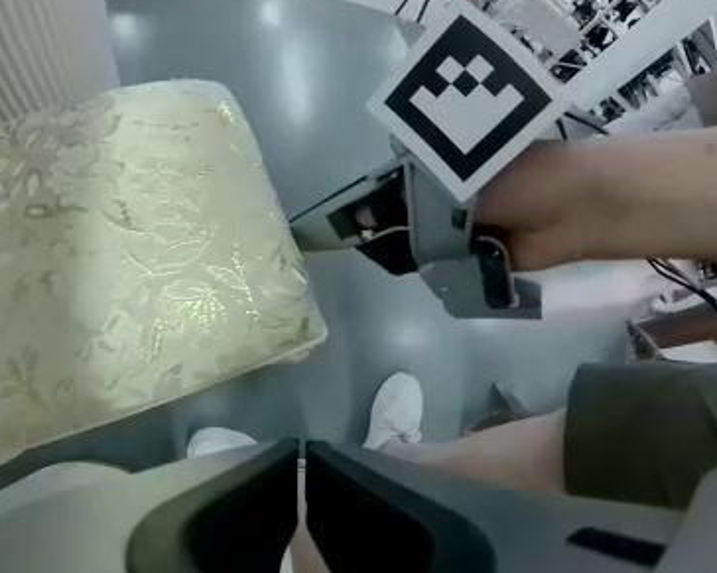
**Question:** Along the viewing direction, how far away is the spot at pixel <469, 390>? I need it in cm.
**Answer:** It's roughly 75.3 cm from the lens.

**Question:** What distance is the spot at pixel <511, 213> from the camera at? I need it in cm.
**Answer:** That's 15.0 cm.

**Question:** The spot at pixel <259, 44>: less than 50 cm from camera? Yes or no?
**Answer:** No

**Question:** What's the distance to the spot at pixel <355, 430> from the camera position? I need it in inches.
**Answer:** The depth is 24.0 in.

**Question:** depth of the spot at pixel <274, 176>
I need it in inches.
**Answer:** About 26.7 in from the camera.

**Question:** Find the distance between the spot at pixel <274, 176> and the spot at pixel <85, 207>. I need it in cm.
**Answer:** Approximately 58.3 cm.

